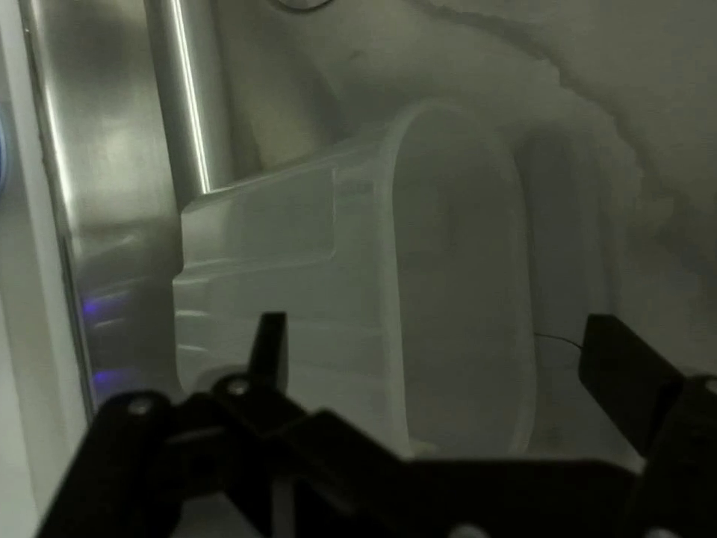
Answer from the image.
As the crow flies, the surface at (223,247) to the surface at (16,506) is 0.269 m.
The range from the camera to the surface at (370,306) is 0.229 m.
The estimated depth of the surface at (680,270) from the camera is 0.220 m.
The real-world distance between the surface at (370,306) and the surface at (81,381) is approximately 0.227 m.
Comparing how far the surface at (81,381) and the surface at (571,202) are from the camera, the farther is the surface at (81,381).
